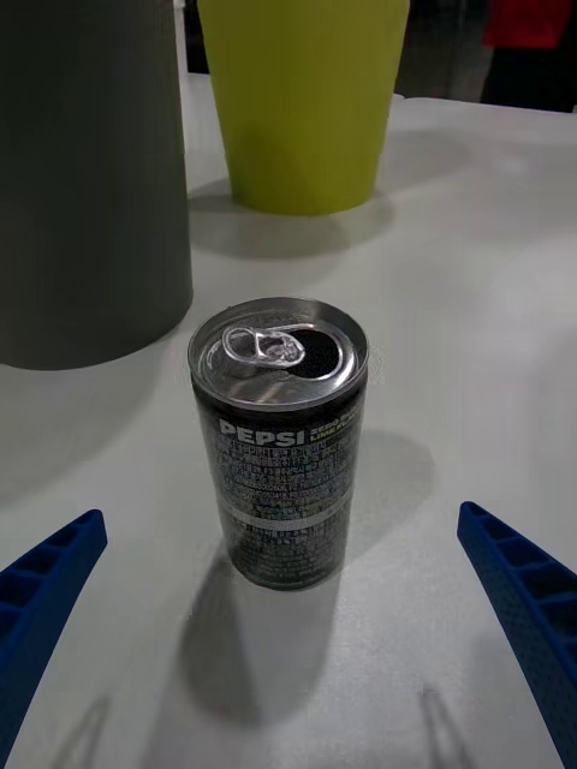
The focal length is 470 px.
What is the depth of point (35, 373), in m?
0.296
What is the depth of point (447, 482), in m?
0.228
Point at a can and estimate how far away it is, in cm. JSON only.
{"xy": [279, 404], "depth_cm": 12.4}
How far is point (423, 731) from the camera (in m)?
0.155
